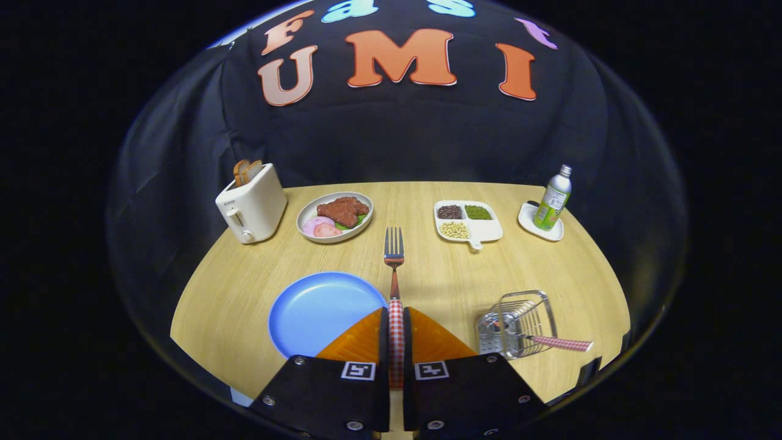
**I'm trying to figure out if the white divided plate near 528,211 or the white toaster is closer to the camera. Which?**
The white toaster

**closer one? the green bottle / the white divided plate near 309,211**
The green bottle

